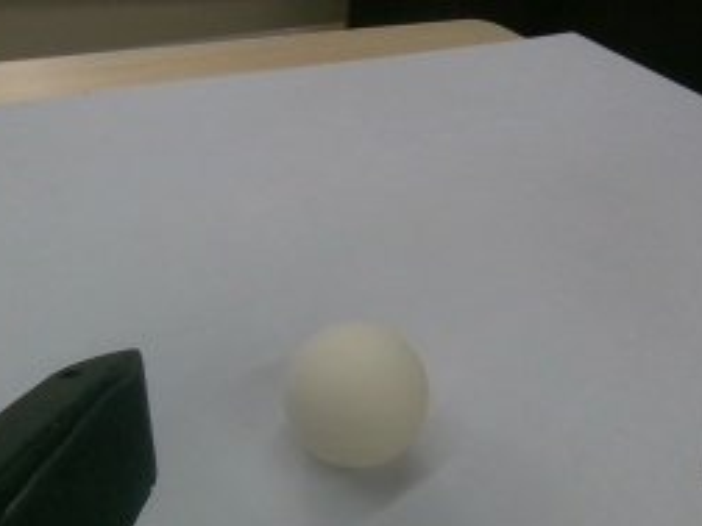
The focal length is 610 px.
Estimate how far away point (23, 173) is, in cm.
25.2
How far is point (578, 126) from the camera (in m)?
0.372
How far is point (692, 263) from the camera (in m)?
0.281
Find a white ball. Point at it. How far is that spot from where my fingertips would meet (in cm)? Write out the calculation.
Where the fingertips would meet: at (425, 374), depth ~ 11.4 cm
White ball: at (360, 391), depth ~ 15.3 cm
Ahead = object depth - fingertip depth = 15.3 - 11.4 = 3.9 cm
Right of the fingertips ~ -1.3 cm
Down from the fingertips ~ 0.7 cm
Straight-line distance = sqrt(ahead**2 + right**2 + down**2) = sqrt(3.9**2 + (-1.3)**2 + 0.7**2) = 4.2 cm
